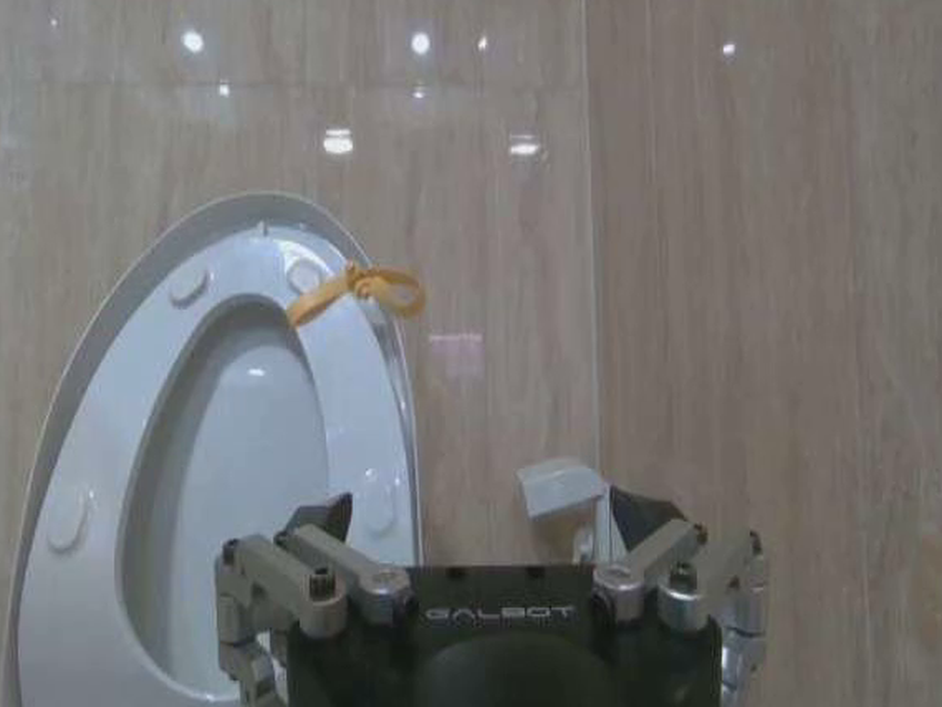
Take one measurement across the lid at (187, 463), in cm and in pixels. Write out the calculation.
Actual size ≈ 40.5 cm
Edge pixels: (35, 463), (414, 463)
Size in pixels = 414 - 35 = 379 px
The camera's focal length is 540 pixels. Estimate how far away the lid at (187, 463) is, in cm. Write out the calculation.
Distance from the camera = focal length · actual size / size in pixels = 540 · 40.5 / 379 = 57.7 cm
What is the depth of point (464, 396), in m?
0.917
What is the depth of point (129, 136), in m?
0.904
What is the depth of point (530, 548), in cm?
90.2
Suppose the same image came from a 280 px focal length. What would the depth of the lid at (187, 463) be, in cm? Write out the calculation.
Distance from the camera = focal length · actual size / size in pixels = 280 · 40.5 / 379 = 29.9 cm
